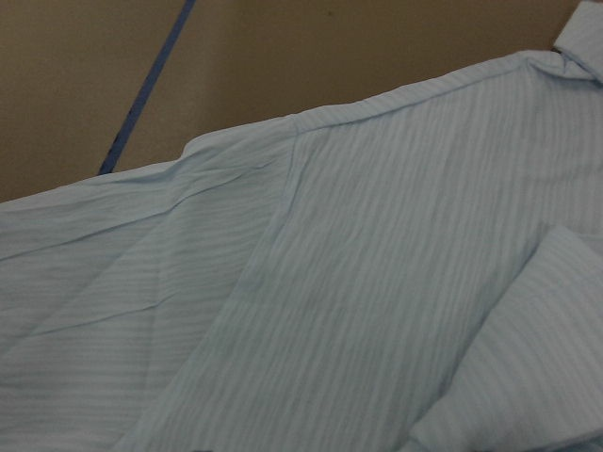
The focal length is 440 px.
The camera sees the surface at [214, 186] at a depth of 253 millimeters.
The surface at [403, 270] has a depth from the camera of 208 millimeters.
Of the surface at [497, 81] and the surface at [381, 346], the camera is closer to the surface at [381, 346].
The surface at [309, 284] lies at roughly 215 millimeters from the camera.
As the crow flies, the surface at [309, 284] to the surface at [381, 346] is 45 millimeters.
